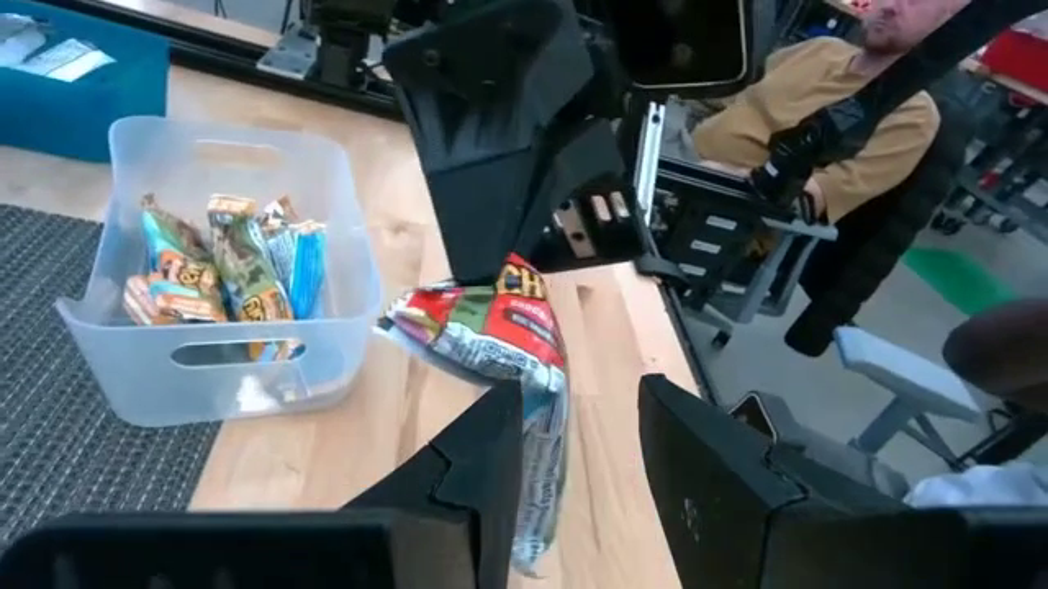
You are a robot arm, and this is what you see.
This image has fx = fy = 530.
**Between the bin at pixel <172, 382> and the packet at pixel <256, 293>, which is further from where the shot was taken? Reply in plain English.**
The packet is the more distant one.

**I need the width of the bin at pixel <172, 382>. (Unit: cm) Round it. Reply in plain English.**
About 14 centimetres across.

